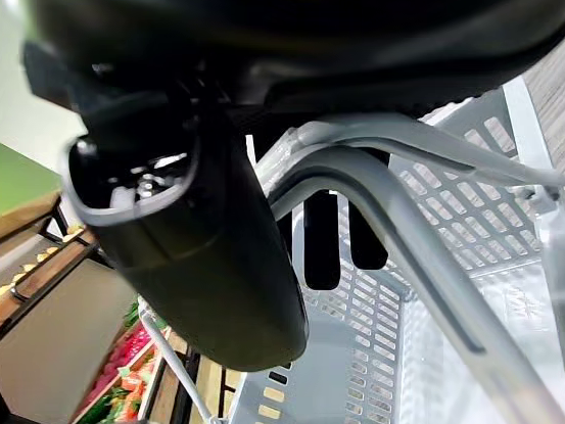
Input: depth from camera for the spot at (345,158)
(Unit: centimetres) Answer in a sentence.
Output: The camera sees the spot at (345,158) at a depth of 7.3 cm.
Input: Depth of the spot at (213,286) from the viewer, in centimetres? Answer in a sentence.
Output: Seen from the camera, the spot at (213,286) lies at a depth of 6.3 cm.
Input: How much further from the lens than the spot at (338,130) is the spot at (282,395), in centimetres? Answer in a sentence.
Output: Behind the spot at (338,130), at a greater camera distance, sits the spot at (282,395), by 20.5 cm.
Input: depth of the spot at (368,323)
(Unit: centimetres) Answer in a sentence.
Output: The spot at (368,323) has a depth from the camera of 32.8 cm.
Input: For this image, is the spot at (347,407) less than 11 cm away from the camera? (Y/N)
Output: N
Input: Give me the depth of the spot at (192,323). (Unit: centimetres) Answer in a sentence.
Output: Seen from the camera, the spot at (192,323) lies at a depth of 7.0 cm.
